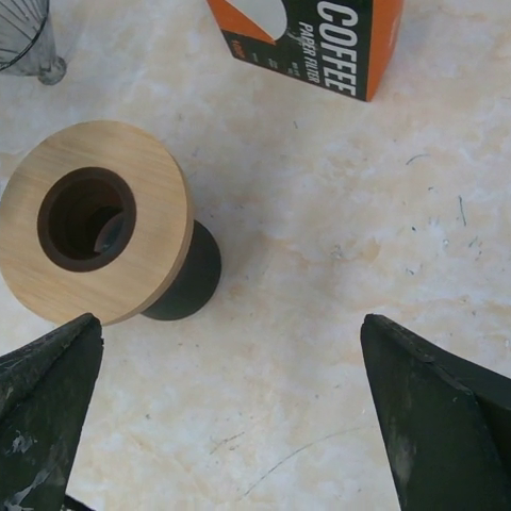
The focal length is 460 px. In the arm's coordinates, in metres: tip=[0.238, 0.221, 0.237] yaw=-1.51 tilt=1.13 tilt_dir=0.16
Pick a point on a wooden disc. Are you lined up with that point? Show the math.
Wooden disc: pixel (109, 292)
Spot straight below the gripper: (299, 353)
Error right in the image ≈ -0.088 m
Error up in the image ≈ 0.026 m
Image right, in the arm's axes = (cos(yaw), sin(yaw)) = (cos(-1.51), sin(-1.51)) = (0.061, -0.998)
Image up, in the arm's axes = (-sin(yaw), cos(yaw)) = (0.998, 0.061)
Move = error right × image right + error up × image up = -0.088 × (0.061, -0.998) + 0.026 × (0.998, 0.061) = (0.021, 0.089) m
Goal = tip + move = (0.238, 0.221) + (0.021, 0.089) = (0.259, 0.310) m
Distance to move = √(0.021² + 0.089²) = 0.091 m
Lined up (within 0.02 m)? 0.091 ≥ 0.02, so no
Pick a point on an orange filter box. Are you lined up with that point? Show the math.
Orange filter box: pixel (323, 42)
Spot straight below the gripper: (299, 353)
Error right in the image ≈ 0.031 m
Error up in the image ≈ 0.214 m
Image right, in the arm's axes = (cos(yaw), sin(yaw)) = (cos(-1.51), sin(-1.51)) = (0.061, -0.998)
Image up, in the arm's axes = (-sin(yaw), cos(yaw)) = (0.998, 0.061)
Move = error right × image right + error up × image up = 0.031 × (0.061, -0.998) + 0.214 × (0.998, 0.061) = (0.215, -0.018) m
Goal = tip + move = (0.238, 0.221) + (0.215, -0.018) = (0.453, 0.203) m
Distance to move = √(0.215² + (-0.018)²) = 0.216 m
Lined up (within 0.02 m)? 0.216 ≥ 0.02, so no
